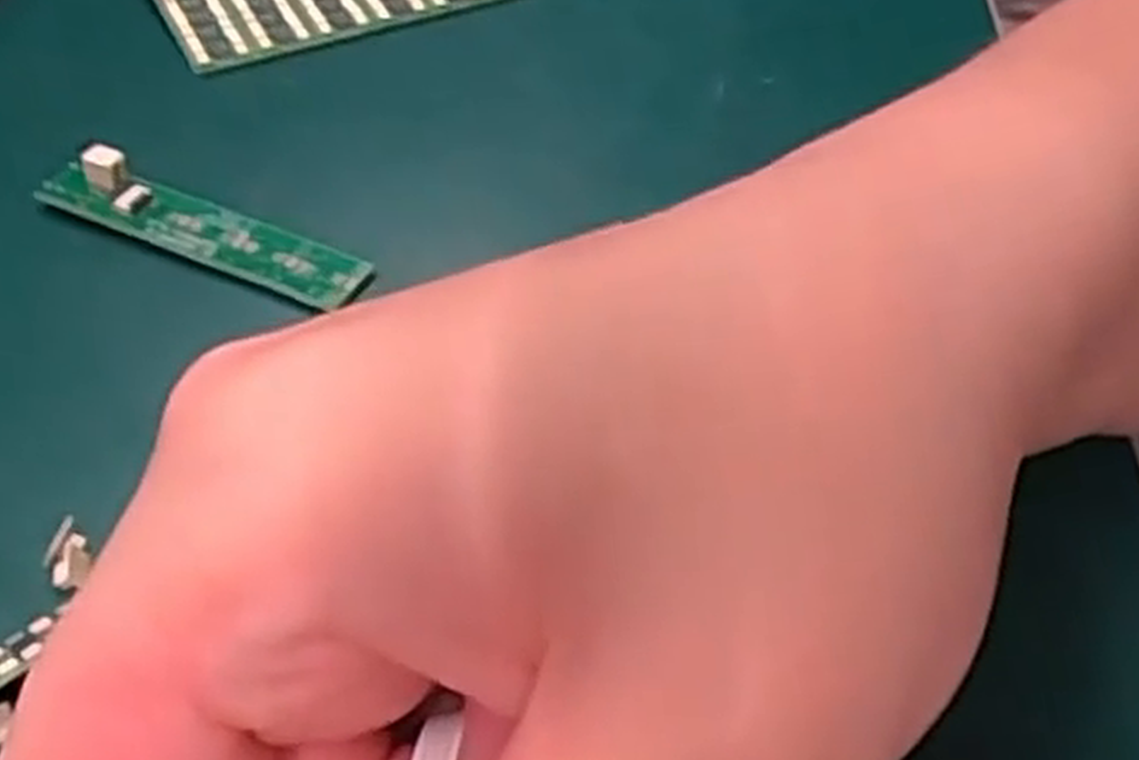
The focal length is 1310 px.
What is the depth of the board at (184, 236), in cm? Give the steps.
Edges: (60, 169), (364, 287)
Actual size ≈ 7.4 cm
Apparent size = √((364 − 60)² + (287 − 169)²) = 326 px
Depth = focal length × actual size ÷ apparent size = 1310 × 7.4 ÷ 326 = 29.7 cm
